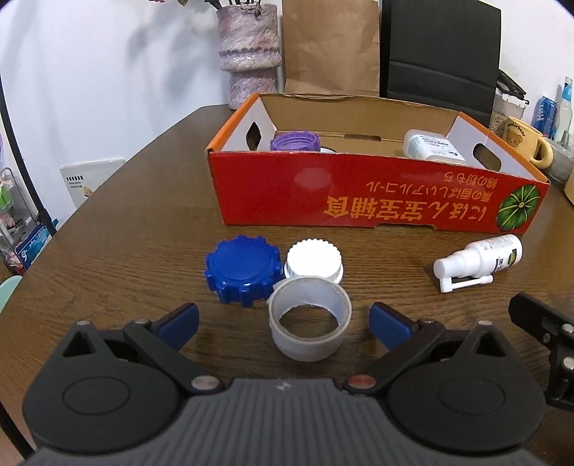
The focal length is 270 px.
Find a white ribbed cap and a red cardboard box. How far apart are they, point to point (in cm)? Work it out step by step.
White ribbed cap: at (315, 259), depth ≈ 18.2 cm
Red cardboard box: at (358, 190), depth ≈ 20.0 cm
Gap across the image ≈ 6.4 cm
Depth gap = 20.0 - 18.2 = 1.8 cm
Straight-line distance = √(gap across the image² + depth gap²) = √(6.4² + 1.8²) = 6.6 cm
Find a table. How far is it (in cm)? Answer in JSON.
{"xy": [125, 221], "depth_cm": 25.2}
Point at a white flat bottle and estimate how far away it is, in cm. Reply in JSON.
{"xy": [432, 144], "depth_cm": 27.4}
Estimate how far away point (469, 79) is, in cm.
39.0
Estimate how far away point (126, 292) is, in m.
0.182
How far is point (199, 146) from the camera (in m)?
0.392
